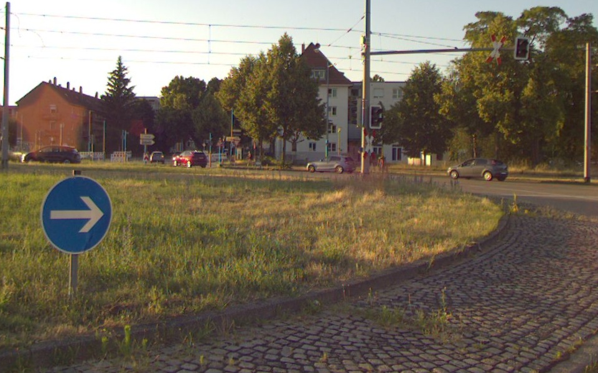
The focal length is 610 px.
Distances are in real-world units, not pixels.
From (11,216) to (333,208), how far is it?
6075mm

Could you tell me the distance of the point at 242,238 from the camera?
7.77 m

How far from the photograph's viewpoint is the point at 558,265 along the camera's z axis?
7.83m

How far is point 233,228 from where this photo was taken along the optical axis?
28.2 ft

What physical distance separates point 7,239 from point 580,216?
12.0m

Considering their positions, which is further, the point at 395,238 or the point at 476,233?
the point at 476,233

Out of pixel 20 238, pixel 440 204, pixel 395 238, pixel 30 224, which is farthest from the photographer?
pixel 440 204

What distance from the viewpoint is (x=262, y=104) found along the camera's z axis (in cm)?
5657

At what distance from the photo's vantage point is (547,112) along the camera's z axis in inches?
1980

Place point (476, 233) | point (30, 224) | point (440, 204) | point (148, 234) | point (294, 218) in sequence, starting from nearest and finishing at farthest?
point (30, 224)
point (148, 234)
point (476, 233)
point (294, 218)
point (440, 204)

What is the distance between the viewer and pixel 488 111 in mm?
46510

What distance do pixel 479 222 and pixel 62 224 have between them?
770cm

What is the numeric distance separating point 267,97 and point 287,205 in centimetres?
4440

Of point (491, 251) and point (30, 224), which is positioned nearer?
point (30, 224)

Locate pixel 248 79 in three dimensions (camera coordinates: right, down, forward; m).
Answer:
(-4.90, -9.96, 58.32)

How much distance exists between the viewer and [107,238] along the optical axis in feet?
22.3

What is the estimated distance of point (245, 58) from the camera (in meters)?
68.7

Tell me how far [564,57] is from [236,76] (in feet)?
107

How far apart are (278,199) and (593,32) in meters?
44.1

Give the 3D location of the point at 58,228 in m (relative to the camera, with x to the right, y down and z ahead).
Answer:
(-1.87, 0.32, 4.61)

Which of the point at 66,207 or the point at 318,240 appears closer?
the point at 66,207

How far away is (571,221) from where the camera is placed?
13.0 metres

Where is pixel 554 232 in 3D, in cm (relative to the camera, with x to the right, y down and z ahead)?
(428, 72, 1108)
